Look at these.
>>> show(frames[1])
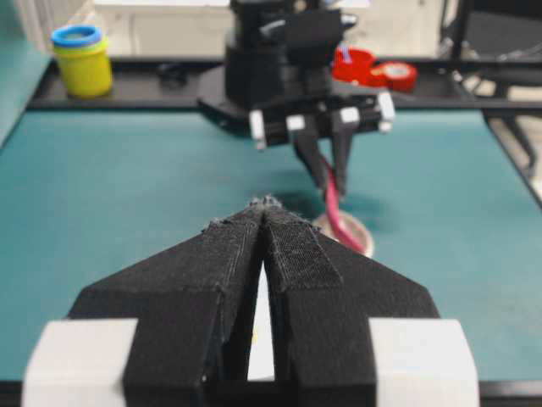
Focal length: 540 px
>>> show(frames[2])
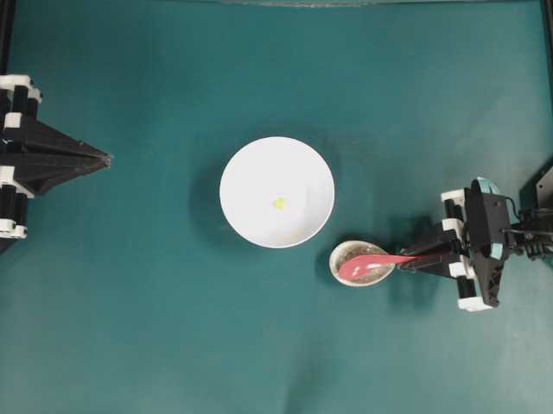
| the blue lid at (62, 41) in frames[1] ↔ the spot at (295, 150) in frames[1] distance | 41.1 cm |
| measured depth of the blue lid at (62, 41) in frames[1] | 73.3 cm |
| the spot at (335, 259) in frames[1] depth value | 7.8 cm |
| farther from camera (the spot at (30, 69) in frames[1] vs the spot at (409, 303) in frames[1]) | the spot at (30, 69) in frames[1] |
